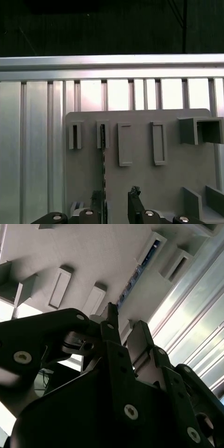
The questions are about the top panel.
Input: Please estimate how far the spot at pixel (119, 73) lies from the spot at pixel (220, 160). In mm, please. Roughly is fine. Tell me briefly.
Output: ~191 mm
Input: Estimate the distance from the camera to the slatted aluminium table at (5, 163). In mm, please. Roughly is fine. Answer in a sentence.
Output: It's 248 mm away.
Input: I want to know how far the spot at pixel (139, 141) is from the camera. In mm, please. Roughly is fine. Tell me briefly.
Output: Maybe 262 mm.
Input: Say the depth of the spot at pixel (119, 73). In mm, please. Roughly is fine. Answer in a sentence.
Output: Its depth is about 273 mm.
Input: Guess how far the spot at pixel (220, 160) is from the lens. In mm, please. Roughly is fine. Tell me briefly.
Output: Roughly 274 mm.
